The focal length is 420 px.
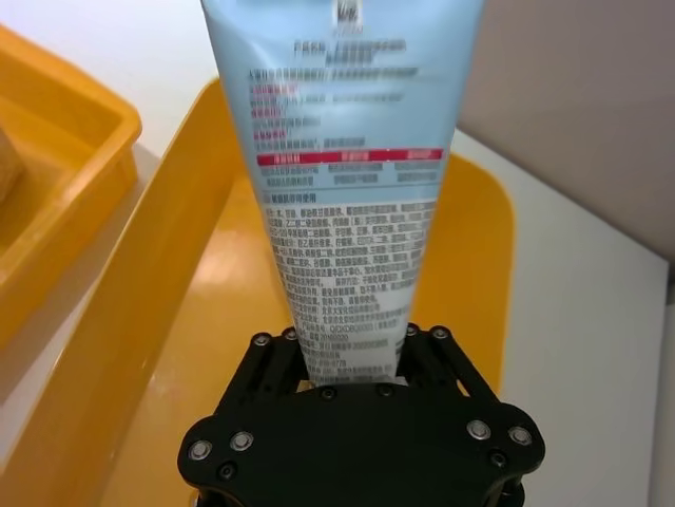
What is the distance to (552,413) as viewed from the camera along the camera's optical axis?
35.6 cm

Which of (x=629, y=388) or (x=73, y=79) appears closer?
(x=73, y=79)

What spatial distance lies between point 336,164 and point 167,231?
163mm

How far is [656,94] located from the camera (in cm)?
30.0

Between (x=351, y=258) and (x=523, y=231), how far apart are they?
340 mm

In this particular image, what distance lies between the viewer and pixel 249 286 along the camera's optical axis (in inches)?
11.70

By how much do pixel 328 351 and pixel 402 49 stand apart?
82 millimetres

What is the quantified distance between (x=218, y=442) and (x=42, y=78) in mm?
236

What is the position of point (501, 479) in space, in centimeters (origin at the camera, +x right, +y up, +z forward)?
(3.9, -5.4, 9.8)

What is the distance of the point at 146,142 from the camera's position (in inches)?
12.00

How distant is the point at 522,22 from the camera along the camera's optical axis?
30.0 cm

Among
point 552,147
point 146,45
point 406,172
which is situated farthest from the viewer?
point 552,147

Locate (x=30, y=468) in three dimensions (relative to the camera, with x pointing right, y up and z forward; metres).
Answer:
(-0.121, -0.084, 0.161)

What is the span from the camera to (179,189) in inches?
8.76

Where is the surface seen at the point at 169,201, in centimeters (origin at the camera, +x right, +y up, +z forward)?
(-8.8, 2.7, 21.4)

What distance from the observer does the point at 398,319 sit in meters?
0.12

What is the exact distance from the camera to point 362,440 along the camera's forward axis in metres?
0.11

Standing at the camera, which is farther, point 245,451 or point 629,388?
point 629,388

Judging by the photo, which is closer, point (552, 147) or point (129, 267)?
point (129, 267)

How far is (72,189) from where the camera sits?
0.731ft

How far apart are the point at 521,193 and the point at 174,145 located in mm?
332

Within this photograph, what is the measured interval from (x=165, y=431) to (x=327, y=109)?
245 millimetres

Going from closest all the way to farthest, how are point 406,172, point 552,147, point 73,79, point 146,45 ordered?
point 406,172 < point 73,79 < point 146,45 < point 552,147
